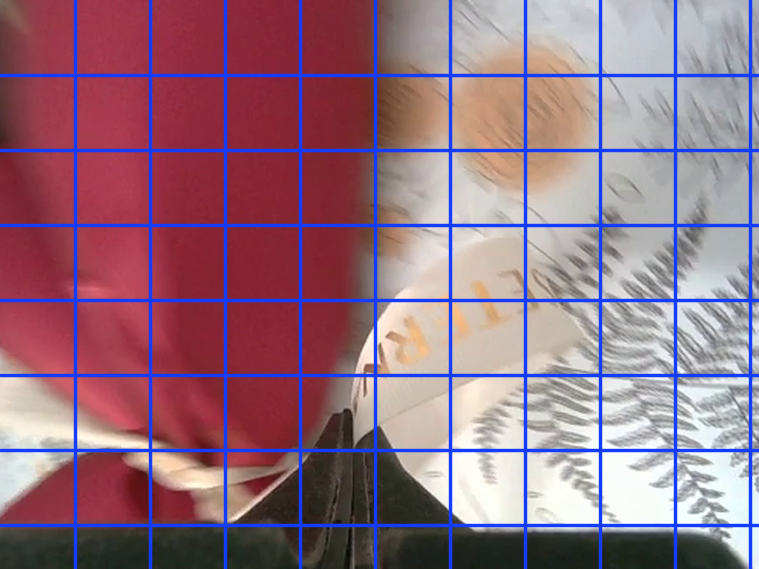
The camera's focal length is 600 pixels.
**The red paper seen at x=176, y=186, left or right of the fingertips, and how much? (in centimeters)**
left 4.5 centimetres

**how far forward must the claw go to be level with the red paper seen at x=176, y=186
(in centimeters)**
4.7 centimetres

